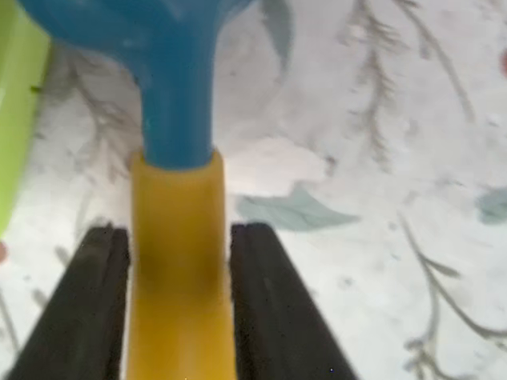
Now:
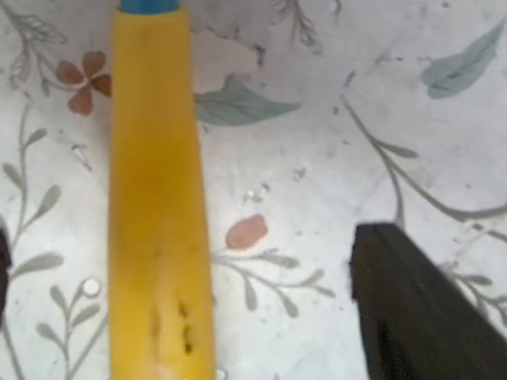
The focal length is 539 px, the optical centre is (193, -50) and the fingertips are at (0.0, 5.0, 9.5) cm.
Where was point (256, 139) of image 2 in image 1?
[311, 246]
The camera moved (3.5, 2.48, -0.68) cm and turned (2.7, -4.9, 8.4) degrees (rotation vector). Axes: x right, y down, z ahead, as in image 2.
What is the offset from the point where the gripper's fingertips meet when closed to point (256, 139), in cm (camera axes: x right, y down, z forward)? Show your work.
Match in image 1: (311, 246)
Lens distortion: small
With the camera's turn undone = (311, 246) rotated by (-2.7, 4.9, -8.4) degrees = (411, 263)
Shift in x = 411 - 256 = 155 px
Pixels from centre = 411 - 193 = 218 px
Depth = (focal length * move right - pixels from centre * move ahead) / shift = (539 * 3.5 - 218 * (-0.68)) / 155 = (1886.5 - (-148.24)) / 155 = 2034.74 / 155 = 13.1 cm
Right of the camera ~ 1.5 cm
Down from the camera ~ 4.4 cm
Offset = (right, down, depth) - fingertips = (1.5, 4.4, 13.1) - (0.0, 5.0, 9.5) = (1.5, -0.6, 3.6) cm
Between the fingers? no
